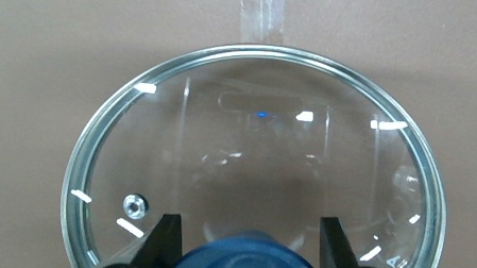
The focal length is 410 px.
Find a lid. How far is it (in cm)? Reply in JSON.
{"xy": [269, 139], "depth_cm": 21.8}
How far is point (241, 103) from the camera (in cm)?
21.7
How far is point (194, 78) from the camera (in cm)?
21.5
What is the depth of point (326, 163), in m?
0.219
